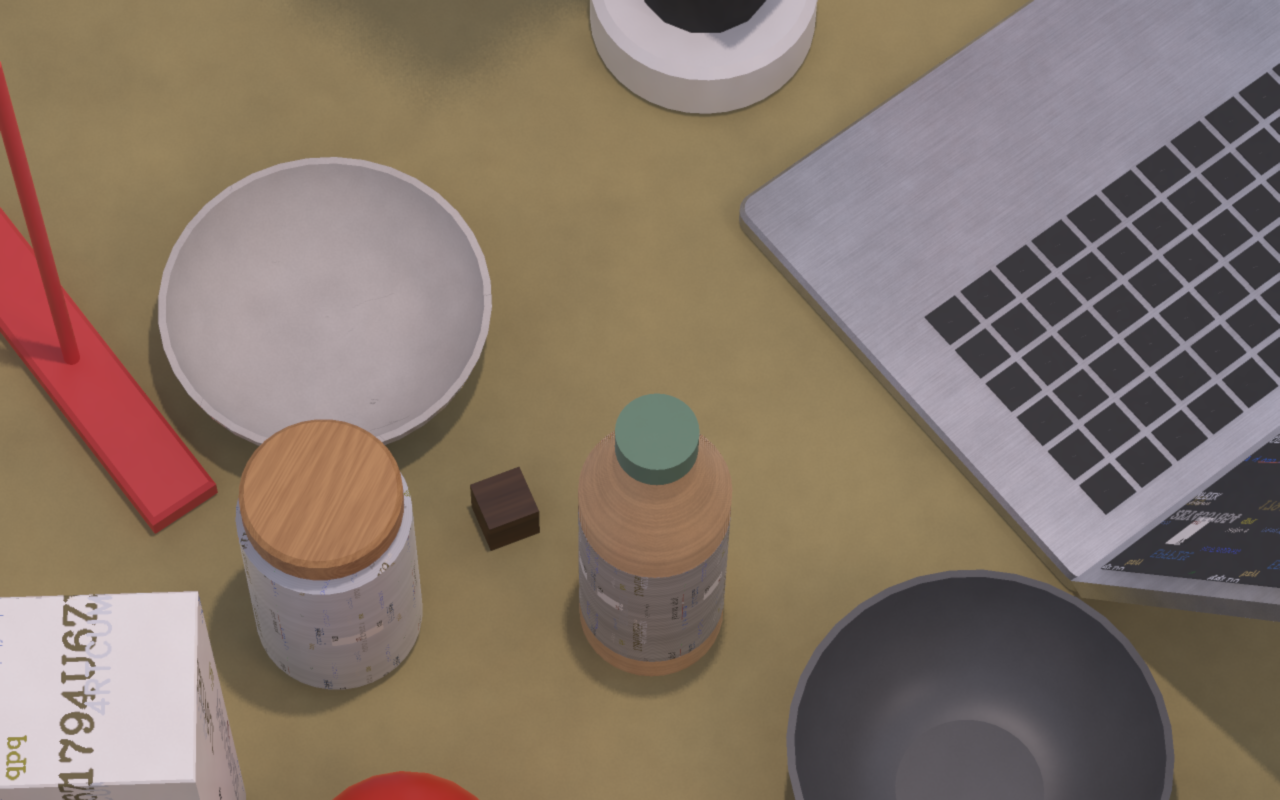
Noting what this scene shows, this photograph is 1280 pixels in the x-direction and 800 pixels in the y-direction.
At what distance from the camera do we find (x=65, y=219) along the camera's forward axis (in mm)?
1573

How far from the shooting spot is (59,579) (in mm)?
1502

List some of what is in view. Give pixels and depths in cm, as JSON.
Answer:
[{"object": "cube", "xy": [505, 508], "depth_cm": 149.4}, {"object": "jar", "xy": [330, 554], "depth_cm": 137.8}]

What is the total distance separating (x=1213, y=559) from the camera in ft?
4.66

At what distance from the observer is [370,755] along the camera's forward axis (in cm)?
147.1

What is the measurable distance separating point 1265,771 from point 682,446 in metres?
0.29

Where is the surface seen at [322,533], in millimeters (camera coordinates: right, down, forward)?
(-115, 48, 1381)

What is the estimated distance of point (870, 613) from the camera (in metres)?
1.45

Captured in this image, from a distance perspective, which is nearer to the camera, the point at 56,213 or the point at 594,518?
the point at 594,518

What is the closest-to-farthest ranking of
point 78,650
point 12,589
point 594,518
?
1. point 78,650
2. point 594,518
3. point 12,589

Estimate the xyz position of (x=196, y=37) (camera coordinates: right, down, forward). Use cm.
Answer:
(-18.7, -15.3, 161.2)

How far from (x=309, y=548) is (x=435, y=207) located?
0.690 ft

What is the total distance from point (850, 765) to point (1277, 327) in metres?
0.26

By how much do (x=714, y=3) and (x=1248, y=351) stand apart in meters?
0.26

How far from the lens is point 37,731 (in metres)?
1.26

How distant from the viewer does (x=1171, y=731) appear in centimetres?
142.6

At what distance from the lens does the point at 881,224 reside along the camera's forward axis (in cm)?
156.2

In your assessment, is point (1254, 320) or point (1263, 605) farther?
point (1254, 320)
